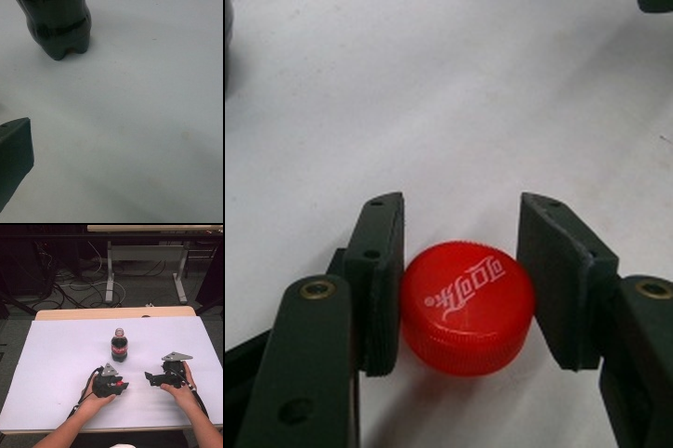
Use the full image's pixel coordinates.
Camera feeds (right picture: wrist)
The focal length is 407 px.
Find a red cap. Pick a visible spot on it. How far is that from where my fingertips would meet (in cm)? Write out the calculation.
Where the fingertips would meet: at (468, 251), depth ≈ 11.4 cm
Red cap: at (467, 306), depth ≈ 8.0 cm
Ahead = object depth - fingertip depth = 8.0 - 11.4 = -3.4 cm
Right of the fingertips ≈ -0.3 cm
Down from the fingertips ≈ 0.9 cm
Distance = √(ahead² + right² + down²) = √((-3.4)² + (-0.3)² + 0.9²) = 3.5 cm
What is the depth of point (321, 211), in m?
0.12
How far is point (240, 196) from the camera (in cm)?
12.2
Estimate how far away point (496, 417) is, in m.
0.10
